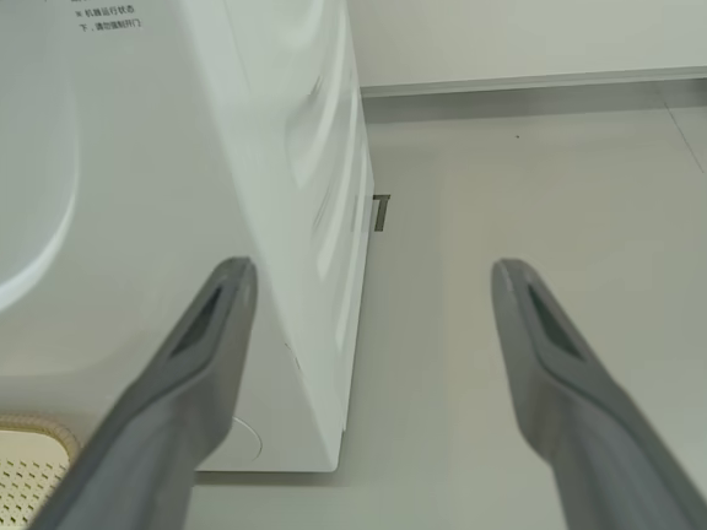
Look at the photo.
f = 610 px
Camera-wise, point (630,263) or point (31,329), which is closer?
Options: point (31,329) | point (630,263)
point (31,329)
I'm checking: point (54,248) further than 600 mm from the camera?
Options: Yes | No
No
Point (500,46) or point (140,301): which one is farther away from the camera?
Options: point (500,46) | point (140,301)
point (500,46)
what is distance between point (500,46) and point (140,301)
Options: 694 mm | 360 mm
694 mm
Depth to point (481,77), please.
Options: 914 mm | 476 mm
914 mm
